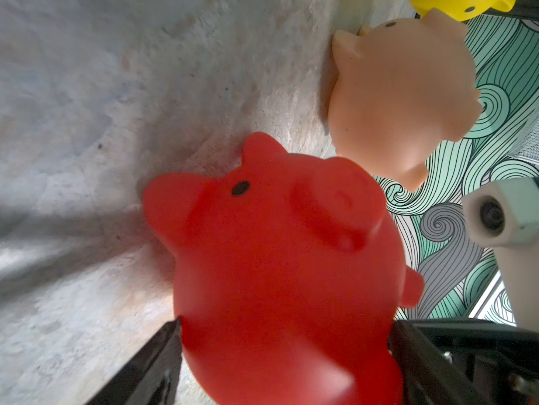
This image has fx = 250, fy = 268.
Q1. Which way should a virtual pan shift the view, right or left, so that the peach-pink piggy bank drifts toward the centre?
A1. right

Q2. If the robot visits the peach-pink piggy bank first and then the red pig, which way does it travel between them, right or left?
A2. left

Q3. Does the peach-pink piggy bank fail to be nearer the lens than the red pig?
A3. yes

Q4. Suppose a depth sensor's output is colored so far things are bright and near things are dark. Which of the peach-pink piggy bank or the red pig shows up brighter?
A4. the peach-pink piggy bank

